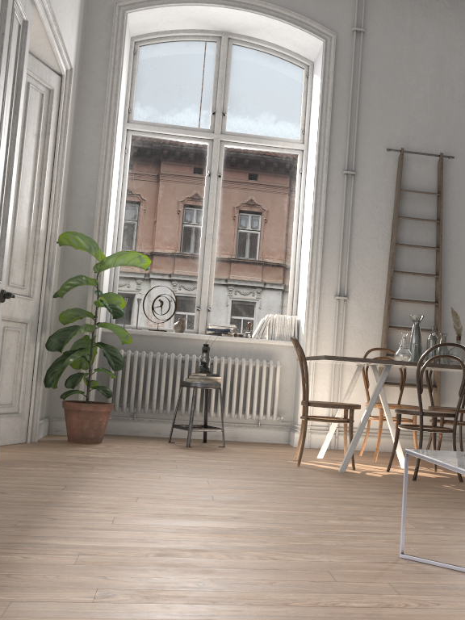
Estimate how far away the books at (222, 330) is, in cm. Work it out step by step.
Edge pixels: (206, 330), (233, 330)
Actual size ≈ 25.6 cm
Size in pixels = 233 − 206 = 27 px
Focal length ≈ 720 px
Distance = focal length × actual size / size in pixels = 720 × 25.6 / 27 = 682.7 cm
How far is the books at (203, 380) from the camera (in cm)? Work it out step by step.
Edge pixels: (185, 379), (222, 380)
Actual size ≈ 31.1 cm
Size in pixels = √((222 − 185)² + (380 − 379)²) = 37 px
Distance = focal length × actual size / size in pixels = 720 × 31.1 / 37 = 605.2 cm
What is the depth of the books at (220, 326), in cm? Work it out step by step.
Edge pixels: (207, 325), (236, 327)
Actual size ≈ 27.0 cm
Size in pixels = √((236 − 207)² + (327 − 325)²) = 29 px
Distance = focal length × actual size / size in pixels = 720 × 27.0 / 29 = 670.3 cm
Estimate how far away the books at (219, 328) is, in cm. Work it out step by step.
Edge pixels: (207, 327), (235, 327)
Actual size ≈ 26.7 cm
Size in pixels = 235 − 207 = 28 px
Distance = focal length × actual size / size in pixels = 720 × 26.7 / 28 = 686.6 cm
